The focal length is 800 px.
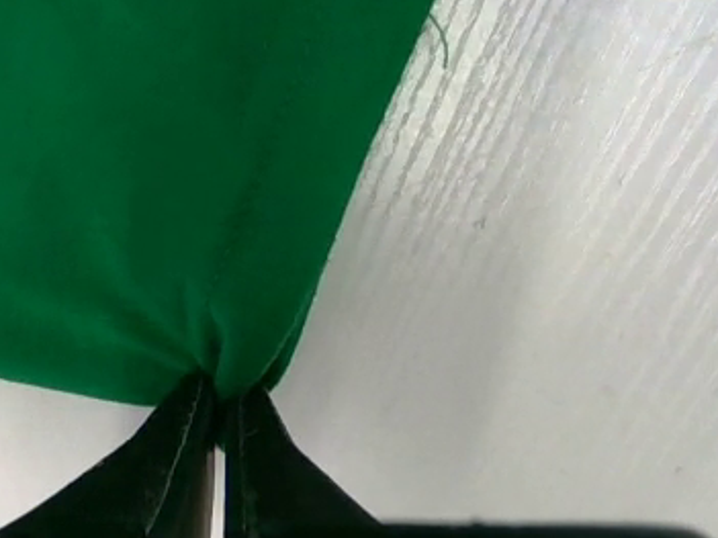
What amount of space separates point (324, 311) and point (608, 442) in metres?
0.069

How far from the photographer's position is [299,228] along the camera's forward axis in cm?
13.8

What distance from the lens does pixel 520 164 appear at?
0.465ft

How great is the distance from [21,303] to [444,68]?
0.271ft

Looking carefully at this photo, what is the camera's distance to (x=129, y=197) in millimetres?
130

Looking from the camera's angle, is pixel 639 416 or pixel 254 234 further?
pixel 639 416

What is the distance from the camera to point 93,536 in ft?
0.241

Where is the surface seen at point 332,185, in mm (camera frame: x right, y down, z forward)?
(-5, -14, 136)

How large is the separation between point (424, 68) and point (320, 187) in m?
0.025

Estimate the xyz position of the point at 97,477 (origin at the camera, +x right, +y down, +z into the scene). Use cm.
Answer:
(-3.2, 2.5, 9.2)

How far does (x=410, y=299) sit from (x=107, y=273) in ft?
0.182

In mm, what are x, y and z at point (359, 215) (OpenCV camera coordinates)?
(0, -9, 142)

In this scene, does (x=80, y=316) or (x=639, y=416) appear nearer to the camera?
(x=80, y=316)

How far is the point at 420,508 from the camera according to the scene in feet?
0.574

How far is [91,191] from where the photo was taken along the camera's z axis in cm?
12.9

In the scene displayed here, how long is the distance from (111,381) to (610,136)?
98 mm

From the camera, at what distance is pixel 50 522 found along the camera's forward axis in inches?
3.05

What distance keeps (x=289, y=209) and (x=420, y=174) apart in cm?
2.3

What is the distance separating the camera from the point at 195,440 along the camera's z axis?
11.6cm

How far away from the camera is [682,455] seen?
176 mm
